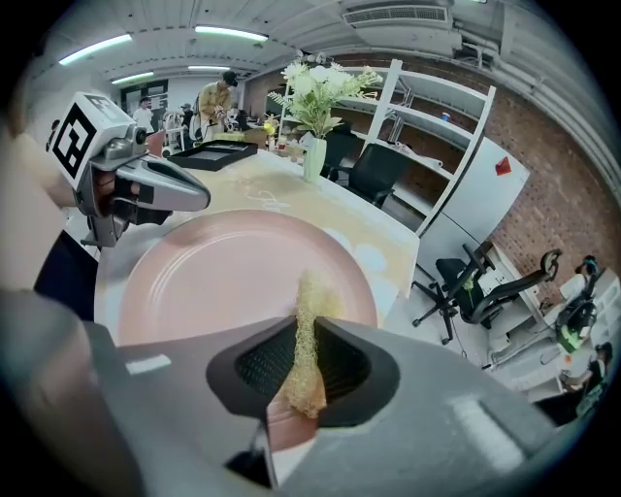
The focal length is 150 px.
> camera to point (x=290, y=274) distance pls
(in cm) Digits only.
17.5
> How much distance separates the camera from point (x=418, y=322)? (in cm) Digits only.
93.2
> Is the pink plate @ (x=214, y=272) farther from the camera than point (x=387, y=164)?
no
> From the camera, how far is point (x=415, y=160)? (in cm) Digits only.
114.9
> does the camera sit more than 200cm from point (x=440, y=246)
no
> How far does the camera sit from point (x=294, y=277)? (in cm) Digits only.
17.3
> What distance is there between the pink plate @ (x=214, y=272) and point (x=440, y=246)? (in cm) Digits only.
181.8
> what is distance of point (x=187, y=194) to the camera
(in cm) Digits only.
14.0
